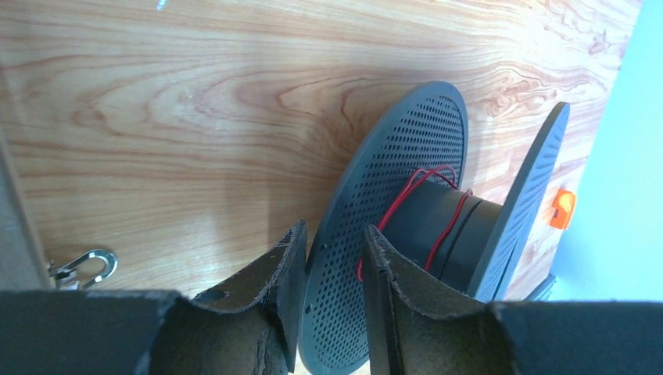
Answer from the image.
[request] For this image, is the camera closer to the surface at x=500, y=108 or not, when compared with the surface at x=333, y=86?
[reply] Nope.
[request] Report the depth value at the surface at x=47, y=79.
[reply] 10.1 cm.
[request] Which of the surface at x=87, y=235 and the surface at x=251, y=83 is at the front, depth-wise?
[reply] The surface at x=87, y=235.
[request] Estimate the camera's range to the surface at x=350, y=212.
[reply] 16.1 cm.
